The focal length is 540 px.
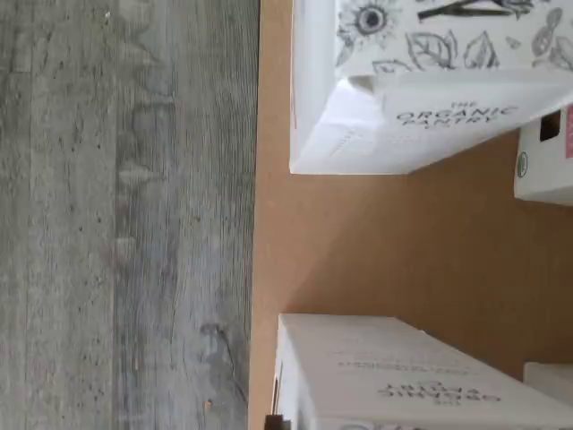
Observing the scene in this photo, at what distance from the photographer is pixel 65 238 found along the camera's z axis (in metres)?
0.36

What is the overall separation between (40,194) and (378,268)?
0.22 metres

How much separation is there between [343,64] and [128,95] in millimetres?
278

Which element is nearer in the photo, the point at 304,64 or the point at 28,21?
the point at 304,64

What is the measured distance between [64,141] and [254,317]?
0.581 feet

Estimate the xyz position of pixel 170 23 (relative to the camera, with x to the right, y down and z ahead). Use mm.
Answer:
(-83, -135, 366)

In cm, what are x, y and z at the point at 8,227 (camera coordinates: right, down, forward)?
(-18.6, 0.1, 35.4)

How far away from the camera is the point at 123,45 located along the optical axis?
362 millimetres

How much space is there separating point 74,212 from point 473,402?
0.978ft

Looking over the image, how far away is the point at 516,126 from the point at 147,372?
29.0cm

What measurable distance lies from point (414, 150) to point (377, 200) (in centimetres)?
10.4

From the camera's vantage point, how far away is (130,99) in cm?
36.2

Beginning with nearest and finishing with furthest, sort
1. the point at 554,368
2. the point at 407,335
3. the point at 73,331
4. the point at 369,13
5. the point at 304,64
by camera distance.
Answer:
the point at 369,13 → the point at 304,64 → the point at 407,335 → the point at 554,368 → the point at 73,331

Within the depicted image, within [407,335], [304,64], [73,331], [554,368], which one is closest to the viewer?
[304,64]

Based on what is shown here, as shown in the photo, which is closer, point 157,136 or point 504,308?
point 504,308

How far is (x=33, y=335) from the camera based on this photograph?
35.4 centimetres

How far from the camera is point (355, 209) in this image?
301mm

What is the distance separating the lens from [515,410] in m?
0.13

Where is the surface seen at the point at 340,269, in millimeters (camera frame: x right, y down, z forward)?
(26, 25, 300)

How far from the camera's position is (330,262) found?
0.985 ft

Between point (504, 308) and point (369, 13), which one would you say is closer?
point (369, 13)

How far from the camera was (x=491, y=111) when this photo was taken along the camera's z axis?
0.451 ft

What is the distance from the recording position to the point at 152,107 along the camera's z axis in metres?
0.36
